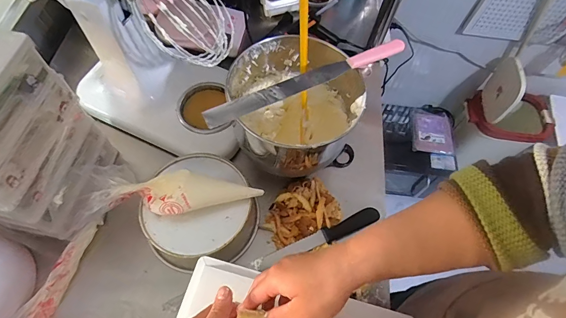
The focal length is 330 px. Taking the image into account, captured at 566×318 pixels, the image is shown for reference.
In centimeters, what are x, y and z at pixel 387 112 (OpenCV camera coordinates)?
(42.1, -18.8, 134.0)

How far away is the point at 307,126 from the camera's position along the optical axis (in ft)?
2.044

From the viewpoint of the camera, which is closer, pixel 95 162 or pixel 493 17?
pixel 95 162

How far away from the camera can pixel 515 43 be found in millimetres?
1058

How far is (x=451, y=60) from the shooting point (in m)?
1.162

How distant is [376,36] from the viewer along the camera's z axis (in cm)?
82.3

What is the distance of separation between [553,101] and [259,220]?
1.267 metres

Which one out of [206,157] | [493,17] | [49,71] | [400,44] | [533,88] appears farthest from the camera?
[533,88]

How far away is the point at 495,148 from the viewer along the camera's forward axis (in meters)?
1.283

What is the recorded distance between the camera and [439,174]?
1.220 meters

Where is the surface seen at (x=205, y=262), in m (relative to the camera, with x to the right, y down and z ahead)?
(-0.111, 0.148, 0.473)

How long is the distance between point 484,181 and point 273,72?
17.00 inches

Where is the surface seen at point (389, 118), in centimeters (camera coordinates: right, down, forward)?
(42.7, -16.1, 133.6)

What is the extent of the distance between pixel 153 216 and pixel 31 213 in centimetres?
17.3

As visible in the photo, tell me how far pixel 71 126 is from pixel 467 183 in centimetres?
57.5

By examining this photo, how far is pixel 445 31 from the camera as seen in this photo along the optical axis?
1.056 meters

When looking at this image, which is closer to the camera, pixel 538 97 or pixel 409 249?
pixel 409 249

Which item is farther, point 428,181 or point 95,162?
point 428,181

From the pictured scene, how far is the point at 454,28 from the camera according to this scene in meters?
1.042

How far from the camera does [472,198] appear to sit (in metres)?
0.315

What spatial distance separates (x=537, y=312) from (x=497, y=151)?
1.198 metres

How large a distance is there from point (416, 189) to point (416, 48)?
1.785ft

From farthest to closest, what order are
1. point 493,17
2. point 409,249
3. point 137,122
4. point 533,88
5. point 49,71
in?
point 533,88, point 493,17, point 137,122, point 49,71, point 409,249
